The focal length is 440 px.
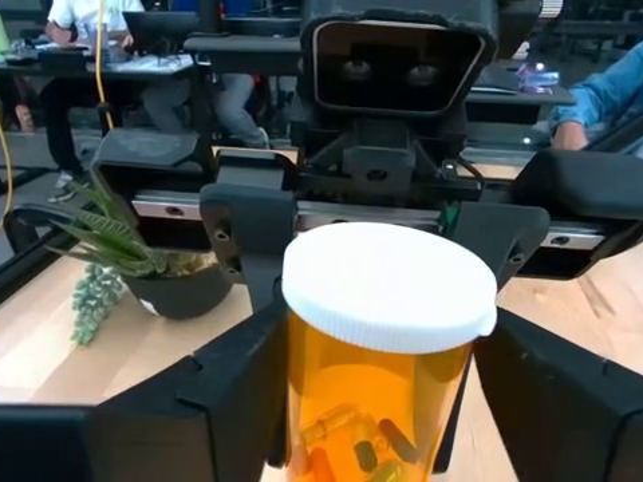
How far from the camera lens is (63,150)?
2.39m

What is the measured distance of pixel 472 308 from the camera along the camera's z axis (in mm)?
82

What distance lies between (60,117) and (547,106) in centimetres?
238.8

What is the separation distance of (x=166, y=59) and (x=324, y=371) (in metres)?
1.95

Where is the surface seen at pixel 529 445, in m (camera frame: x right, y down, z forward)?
(0.038, 0.037, 0.077)

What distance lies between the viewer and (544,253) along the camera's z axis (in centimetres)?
16.9

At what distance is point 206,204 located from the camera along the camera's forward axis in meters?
0.14

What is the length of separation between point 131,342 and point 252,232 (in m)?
0.26

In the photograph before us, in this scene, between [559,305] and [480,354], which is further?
[559,305]

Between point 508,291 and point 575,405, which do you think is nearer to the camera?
point 575,405

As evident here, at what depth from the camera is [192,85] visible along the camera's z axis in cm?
189.2

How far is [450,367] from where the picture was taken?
0.08m

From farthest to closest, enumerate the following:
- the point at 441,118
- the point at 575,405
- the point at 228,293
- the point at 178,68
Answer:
the point at 178,68 → the point at 228,293 → the point at 441,118 → the point at 575,405

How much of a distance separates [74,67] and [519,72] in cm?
161.7

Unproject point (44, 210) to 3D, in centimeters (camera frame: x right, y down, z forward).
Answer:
(-29.1, -3.2, 45.8)

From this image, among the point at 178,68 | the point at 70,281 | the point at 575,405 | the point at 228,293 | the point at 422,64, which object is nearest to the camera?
the point at 575,405

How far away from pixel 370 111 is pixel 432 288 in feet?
0.24

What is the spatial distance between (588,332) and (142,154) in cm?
36.8

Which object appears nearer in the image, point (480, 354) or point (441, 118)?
point (480, 354)

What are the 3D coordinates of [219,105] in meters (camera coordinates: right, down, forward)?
(-0.463, -0.614, 1.973)

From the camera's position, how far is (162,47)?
185.8 centimetres

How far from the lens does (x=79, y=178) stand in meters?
2.44

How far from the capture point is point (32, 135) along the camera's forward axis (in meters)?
3.13
